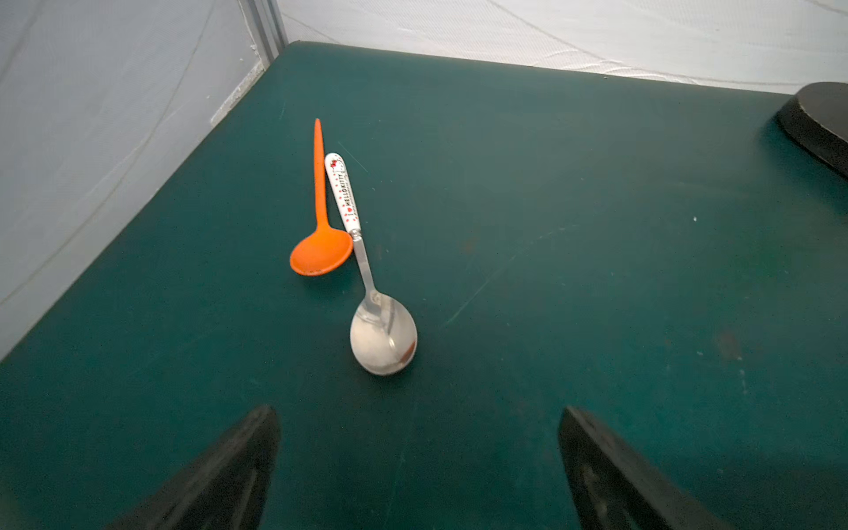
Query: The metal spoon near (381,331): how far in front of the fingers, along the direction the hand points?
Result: 5.8 cm
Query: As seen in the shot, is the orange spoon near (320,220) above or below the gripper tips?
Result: above
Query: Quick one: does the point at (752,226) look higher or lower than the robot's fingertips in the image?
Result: higher
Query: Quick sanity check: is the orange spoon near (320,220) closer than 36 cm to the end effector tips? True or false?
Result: true
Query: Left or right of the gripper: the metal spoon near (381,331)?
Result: left
